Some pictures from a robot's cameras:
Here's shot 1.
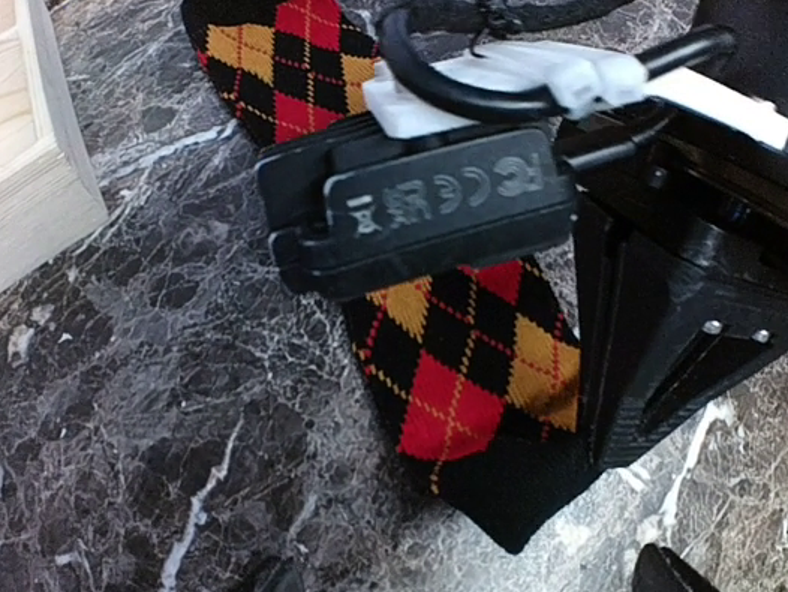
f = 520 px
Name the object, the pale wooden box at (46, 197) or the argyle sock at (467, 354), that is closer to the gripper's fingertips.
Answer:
the argyle sock
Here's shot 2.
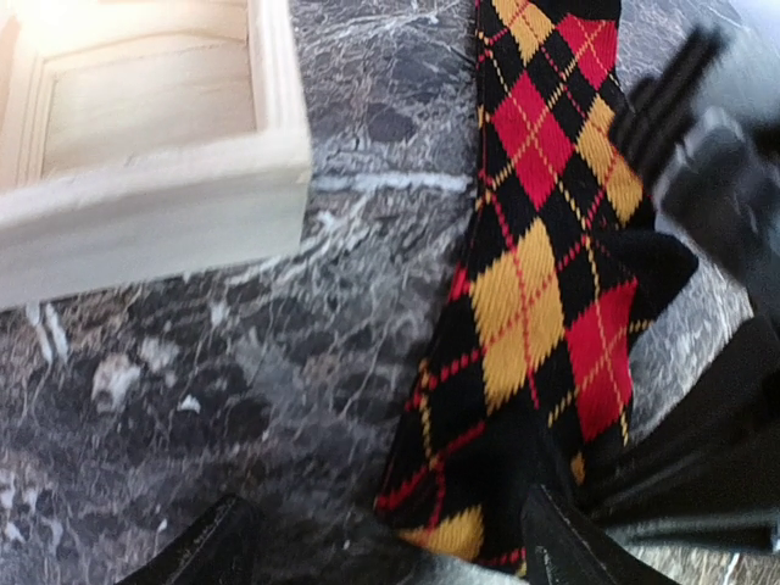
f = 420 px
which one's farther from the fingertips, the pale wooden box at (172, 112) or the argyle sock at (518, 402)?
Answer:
the pale wooden box
